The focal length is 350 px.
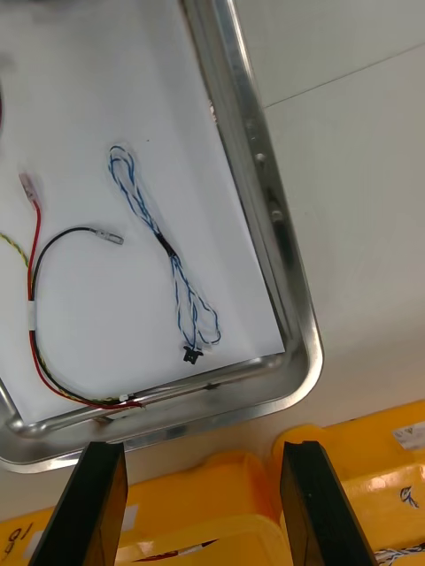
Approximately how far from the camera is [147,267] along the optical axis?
0.781 feet

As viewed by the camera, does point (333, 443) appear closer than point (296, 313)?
No

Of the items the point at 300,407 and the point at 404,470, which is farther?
the point at 300,407

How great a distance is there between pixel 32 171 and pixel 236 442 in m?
0.252

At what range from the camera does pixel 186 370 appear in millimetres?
261

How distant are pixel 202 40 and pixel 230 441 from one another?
0.925 ft

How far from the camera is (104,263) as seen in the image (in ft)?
0.779

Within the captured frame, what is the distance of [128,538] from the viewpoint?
236 mm

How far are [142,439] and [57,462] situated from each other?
0.221ft

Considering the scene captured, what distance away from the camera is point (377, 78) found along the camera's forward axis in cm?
20.5

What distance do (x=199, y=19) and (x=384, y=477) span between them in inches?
11.52

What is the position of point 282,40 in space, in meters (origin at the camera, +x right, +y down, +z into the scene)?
(0.045, -0.141, 0.200)

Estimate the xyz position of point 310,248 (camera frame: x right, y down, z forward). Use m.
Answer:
(0.071, -0.023, 0.237)

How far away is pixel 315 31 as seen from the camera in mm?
199

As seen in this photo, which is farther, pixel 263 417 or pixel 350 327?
pixel 263 417

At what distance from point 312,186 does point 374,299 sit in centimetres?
9.3

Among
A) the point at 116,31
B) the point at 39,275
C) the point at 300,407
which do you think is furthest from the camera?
the point at 300,407

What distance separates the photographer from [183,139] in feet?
0.704

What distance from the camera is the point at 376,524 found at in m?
0.305

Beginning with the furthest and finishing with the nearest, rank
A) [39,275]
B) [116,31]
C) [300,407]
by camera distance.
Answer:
[300,407] → [39,275] → [116,31]

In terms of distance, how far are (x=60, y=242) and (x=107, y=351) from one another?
85 mm

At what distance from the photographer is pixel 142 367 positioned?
261mm

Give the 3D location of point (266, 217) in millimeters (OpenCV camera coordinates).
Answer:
(36, -38, 204)
